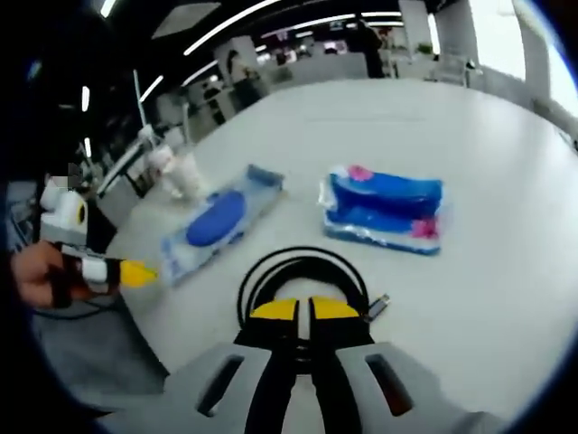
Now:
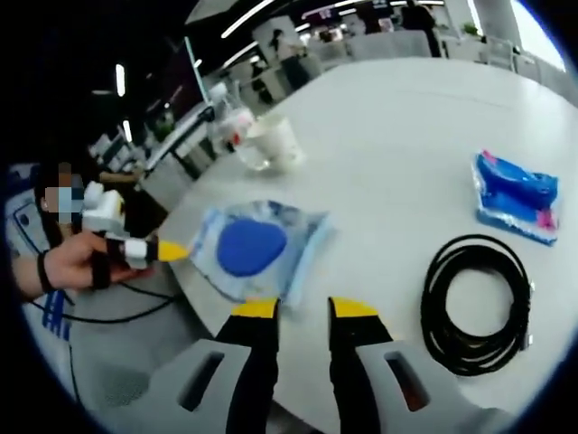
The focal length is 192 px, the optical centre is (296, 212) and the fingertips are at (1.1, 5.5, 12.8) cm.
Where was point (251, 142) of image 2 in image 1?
[167, 175]
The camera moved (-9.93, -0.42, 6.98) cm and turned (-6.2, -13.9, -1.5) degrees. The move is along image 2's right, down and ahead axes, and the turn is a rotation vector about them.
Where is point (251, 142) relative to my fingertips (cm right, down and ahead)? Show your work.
Same point in image 1: (167, 175)
Lens distortion: too large to triangulate
Depth by eye ≈ 26.1 cm
Right of the camera ≈ -6.6 cm
Down from the camera ≈ -10.2 cm
Offset = (right, down, depth) - fingertips = (-6.6, -10.2, 26.1) - (1.1, 5.5, 12.8) = (-7.7, -15.7, 13.3) cm
Between the fingers? no
